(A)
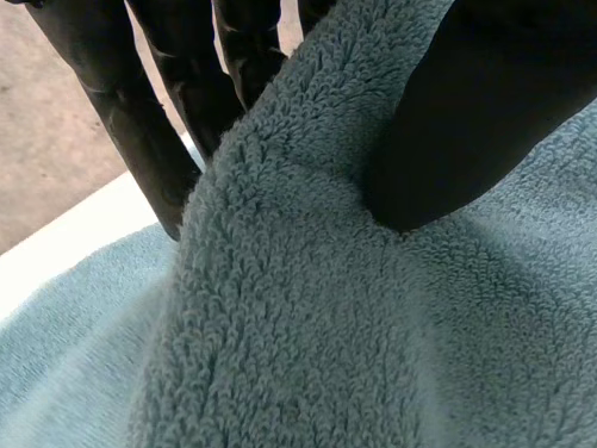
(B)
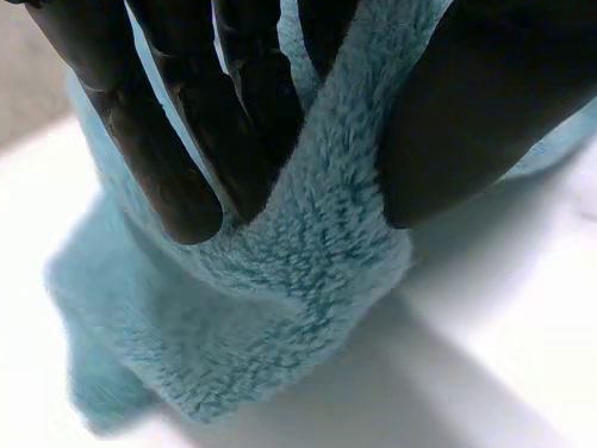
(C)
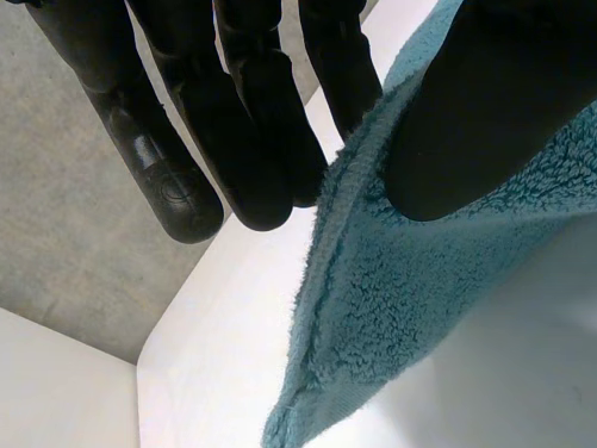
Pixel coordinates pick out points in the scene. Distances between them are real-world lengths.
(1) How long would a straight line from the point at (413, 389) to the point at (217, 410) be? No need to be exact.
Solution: Roughly 23 cm.
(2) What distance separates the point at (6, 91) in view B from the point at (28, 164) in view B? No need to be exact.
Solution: roughly 11 cm
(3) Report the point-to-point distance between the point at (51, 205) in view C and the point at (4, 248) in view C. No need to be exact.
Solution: Somewhere around 8 cm.
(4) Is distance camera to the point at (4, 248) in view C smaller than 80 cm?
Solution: Yep.
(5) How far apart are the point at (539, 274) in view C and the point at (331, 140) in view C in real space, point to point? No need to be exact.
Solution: About 38 cm apart.
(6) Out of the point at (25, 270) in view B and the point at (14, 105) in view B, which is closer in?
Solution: That's the point at (25, 270) in view B.
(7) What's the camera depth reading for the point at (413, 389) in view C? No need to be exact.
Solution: Around 25 cm.
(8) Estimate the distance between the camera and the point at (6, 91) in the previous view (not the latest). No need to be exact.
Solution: That's 65 cm.
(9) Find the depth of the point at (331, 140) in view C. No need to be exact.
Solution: Close to 57 cm.
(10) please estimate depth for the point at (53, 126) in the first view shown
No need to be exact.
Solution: Roughly 64 cm.
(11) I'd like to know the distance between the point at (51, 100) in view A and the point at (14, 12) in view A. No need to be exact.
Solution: The distance is about 11 cm.
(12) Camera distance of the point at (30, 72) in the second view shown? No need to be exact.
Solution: It's about 65 cm away.
